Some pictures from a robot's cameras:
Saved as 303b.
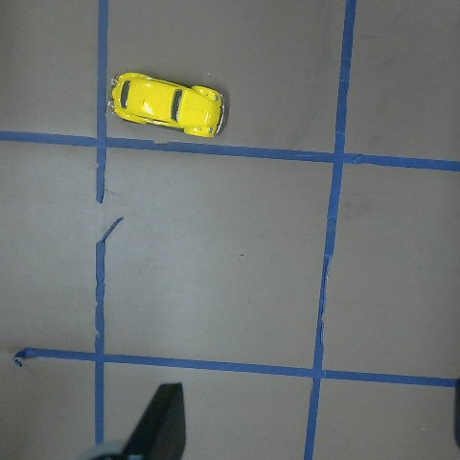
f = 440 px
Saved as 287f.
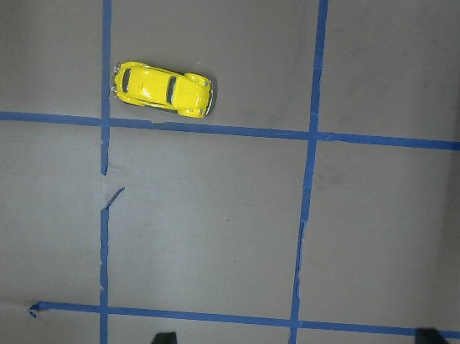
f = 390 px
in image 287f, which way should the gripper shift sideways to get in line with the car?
left
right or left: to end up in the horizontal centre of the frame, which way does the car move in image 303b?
right
